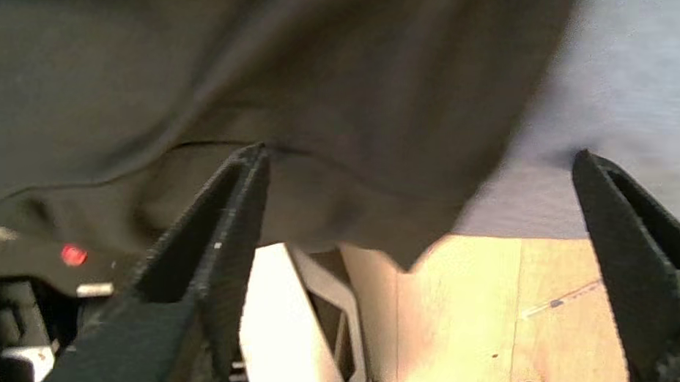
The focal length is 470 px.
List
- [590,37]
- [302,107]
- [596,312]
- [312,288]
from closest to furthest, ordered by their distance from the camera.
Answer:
[590,37], [302,107], [312,288], [596,312]

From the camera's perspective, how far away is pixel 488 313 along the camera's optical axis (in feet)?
2.467

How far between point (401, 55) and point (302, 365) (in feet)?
1.594

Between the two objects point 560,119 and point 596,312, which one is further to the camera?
point 596,312

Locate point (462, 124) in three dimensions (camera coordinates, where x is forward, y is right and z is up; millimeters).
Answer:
(123, 33, 18)

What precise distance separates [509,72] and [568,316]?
75.0 cm

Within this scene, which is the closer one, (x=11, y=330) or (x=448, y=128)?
(x=448, y=128)

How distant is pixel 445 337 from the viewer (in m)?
0.777

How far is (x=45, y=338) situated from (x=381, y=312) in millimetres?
462

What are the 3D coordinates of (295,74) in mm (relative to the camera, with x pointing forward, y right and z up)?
(122, -11, 31)

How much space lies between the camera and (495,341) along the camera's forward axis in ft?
2.526

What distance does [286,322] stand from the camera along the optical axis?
1.734 feet

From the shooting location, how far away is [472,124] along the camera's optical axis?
0.122 m

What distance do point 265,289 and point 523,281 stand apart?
0.430 metres

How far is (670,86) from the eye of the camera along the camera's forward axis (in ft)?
0.336

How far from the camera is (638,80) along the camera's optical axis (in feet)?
0.341

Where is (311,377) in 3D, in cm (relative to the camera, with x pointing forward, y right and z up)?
(54.6, -3.0, -21.0)

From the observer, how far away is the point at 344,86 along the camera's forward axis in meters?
0.123

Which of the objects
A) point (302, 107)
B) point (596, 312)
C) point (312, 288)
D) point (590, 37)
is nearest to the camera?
point (590, 37)

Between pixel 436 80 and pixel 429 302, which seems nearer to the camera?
pixel 436 80

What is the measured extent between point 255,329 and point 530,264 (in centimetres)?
43.3

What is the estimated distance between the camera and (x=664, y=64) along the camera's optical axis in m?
0.101

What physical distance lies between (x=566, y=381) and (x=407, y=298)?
0.324 metres
